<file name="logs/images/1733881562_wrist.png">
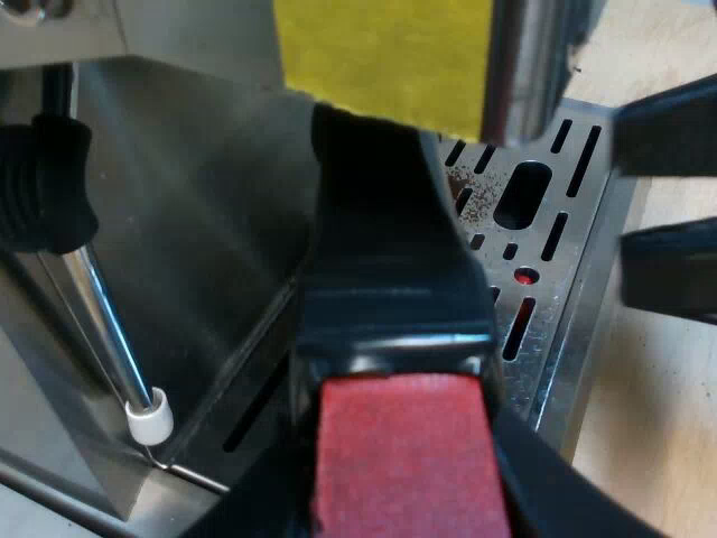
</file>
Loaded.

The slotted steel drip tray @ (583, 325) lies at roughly 0.286 m from the camera.
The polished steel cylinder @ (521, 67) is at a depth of 0.069 m.
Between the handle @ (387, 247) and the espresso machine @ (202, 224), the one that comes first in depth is the handle.
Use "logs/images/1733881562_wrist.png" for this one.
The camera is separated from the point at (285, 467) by 0.088 m.
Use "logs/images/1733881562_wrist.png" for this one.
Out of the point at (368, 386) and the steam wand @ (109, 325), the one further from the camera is the steam wand @ (109, 325).
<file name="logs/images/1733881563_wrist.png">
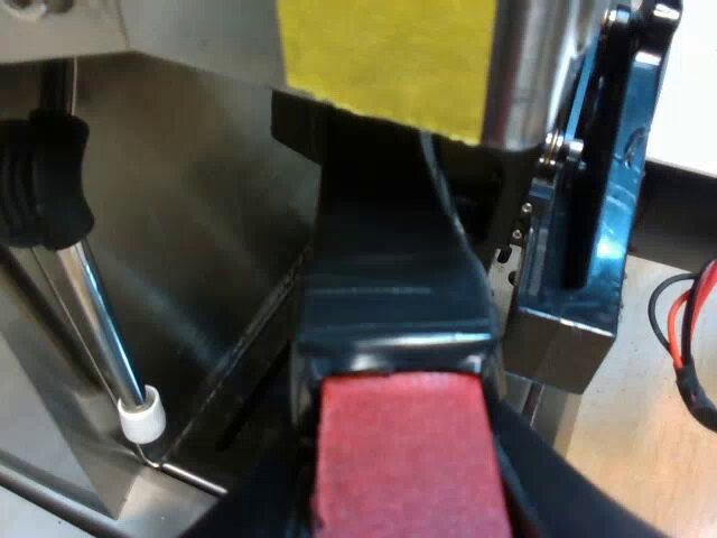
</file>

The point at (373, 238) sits 0.089 m from the camera.
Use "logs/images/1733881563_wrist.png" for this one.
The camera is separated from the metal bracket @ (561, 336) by 0.150 m.
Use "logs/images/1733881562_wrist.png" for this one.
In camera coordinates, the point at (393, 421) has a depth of 0.074 m.
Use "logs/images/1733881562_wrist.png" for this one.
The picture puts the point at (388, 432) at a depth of 0.073 m.
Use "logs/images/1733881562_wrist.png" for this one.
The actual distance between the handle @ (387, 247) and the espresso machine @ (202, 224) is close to 0.144 m.
